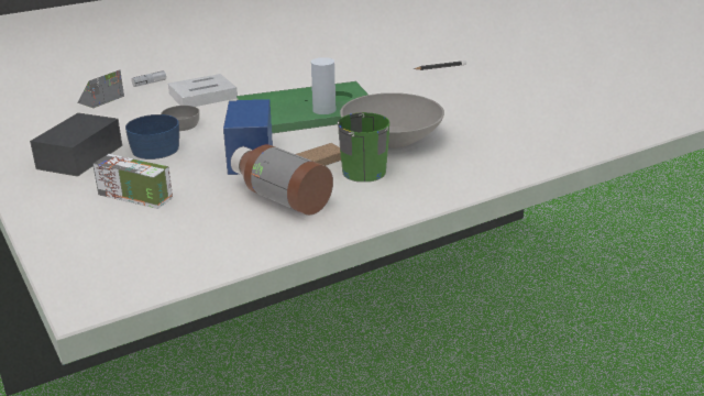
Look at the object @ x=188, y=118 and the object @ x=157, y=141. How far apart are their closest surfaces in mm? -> 21 mm
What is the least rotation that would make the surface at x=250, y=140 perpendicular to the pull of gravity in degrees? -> 90 degrees
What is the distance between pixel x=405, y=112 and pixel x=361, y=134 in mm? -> 182 mm
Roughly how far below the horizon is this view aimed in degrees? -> 28 degrees
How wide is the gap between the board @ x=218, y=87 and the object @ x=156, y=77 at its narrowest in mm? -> 53 mm
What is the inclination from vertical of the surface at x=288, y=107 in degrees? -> 90 degrees
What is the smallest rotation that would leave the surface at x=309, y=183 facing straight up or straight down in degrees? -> 90 degrees
